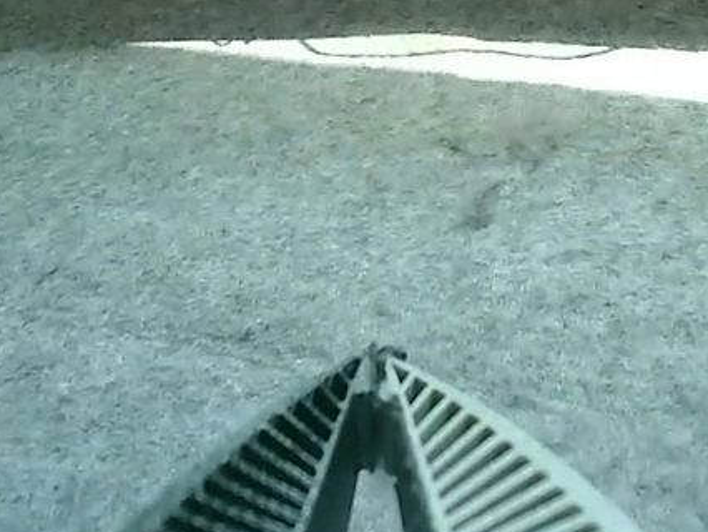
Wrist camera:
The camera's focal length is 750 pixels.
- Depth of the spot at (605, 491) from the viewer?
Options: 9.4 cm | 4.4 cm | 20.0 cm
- 20.0 cm
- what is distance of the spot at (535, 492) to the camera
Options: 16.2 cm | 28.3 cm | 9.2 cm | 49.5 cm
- 9.2 cm
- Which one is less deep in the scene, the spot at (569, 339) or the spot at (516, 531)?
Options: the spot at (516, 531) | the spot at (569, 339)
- the spot at (516, 531)
